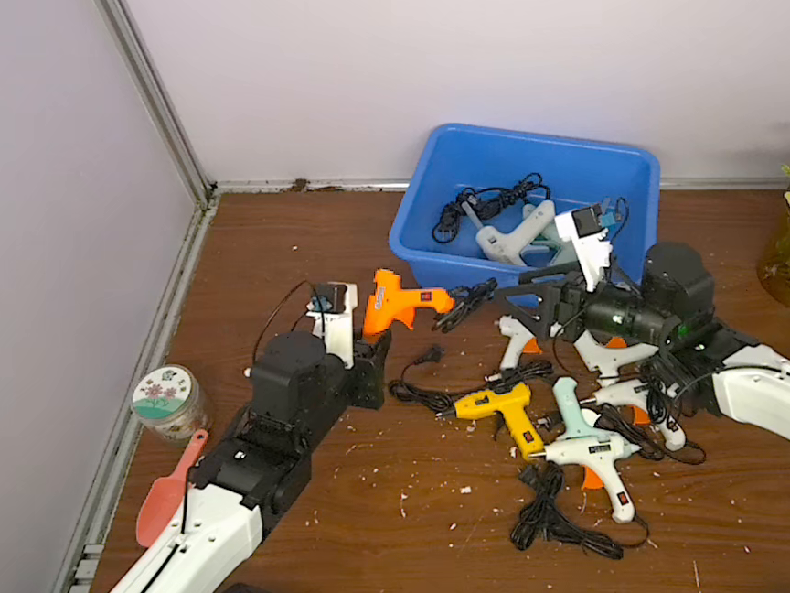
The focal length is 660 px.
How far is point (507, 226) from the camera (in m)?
1.147
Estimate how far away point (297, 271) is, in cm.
113.3
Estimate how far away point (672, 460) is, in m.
0.894
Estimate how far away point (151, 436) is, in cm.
90.8
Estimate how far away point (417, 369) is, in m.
0.986
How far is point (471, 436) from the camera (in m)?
0.934
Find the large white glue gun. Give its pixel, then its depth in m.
(510, 246), 1.110 m
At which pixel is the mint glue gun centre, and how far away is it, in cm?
(575, 424), 91.3 cm
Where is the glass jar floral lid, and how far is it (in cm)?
(168, 399), 88.1 cm
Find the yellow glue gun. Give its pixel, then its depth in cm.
(512, 401), 94.1 cm
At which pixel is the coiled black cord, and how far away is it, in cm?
(545, 478), 87.0 cm
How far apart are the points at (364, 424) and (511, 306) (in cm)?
34.3
